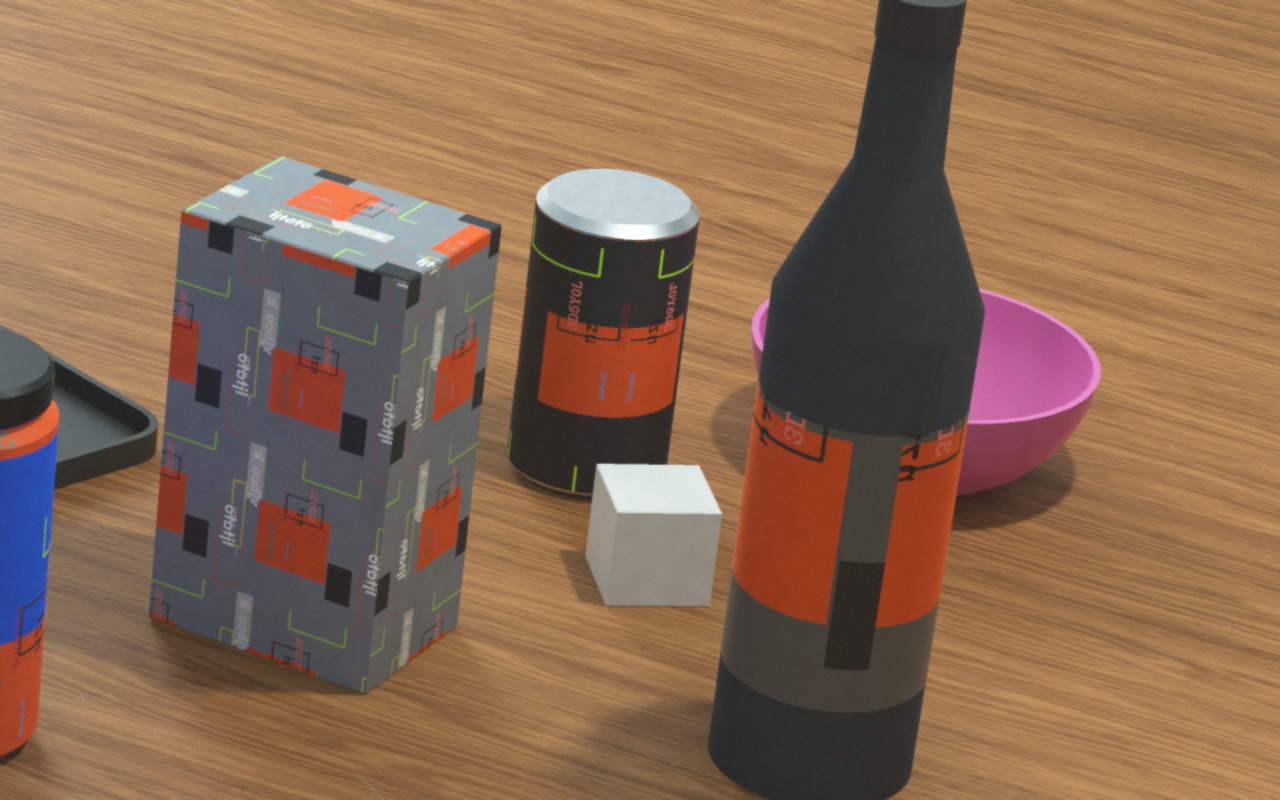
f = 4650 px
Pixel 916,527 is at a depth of 5 ft.
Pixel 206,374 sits 6 ft from the camera.
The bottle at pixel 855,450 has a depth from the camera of 5 ft.
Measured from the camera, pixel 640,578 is 6 ft away.
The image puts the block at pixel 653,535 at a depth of 6 ft.
